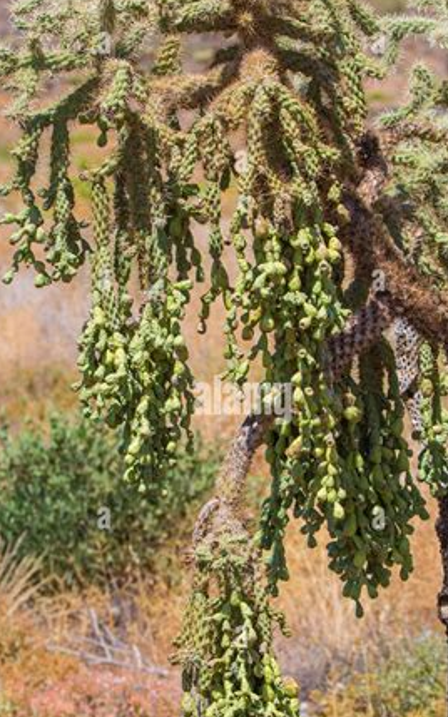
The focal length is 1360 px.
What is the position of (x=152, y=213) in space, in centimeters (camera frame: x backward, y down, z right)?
(-249, -26, -13)

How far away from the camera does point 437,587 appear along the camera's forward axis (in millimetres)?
6694

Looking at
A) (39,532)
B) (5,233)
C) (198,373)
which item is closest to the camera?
(39,532)

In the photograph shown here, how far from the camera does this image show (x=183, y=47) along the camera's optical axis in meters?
2.67

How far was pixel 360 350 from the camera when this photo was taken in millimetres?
2788

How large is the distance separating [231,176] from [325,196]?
0.19 metres

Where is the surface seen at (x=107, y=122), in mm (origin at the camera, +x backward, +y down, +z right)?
(-2497, -426, -210)

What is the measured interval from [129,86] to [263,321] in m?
0.49

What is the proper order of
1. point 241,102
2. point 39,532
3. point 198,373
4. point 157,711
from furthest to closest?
1. point 198,373
2. point 39,532
3. point 157,711
4. point 241,102

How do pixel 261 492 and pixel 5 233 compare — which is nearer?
pixel 261 492

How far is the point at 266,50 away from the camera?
254cm

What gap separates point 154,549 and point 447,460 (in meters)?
4.29

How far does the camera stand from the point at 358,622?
6.19 m

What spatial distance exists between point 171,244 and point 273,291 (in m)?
0.30

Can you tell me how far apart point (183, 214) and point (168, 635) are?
421cm

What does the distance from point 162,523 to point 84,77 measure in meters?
4.69

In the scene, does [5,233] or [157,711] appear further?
[5,233]

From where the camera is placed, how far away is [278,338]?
2.48 m

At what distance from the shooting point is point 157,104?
251 centimetres

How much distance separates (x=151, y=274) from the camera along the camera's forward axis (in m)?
2.51

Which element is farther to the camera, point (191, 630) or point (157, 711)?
point (157, 711)

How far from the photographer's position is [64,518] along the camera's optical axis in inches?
273

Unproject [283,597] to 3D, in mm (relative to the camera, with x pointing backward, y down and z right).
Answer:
(-6612, 1172, 291)
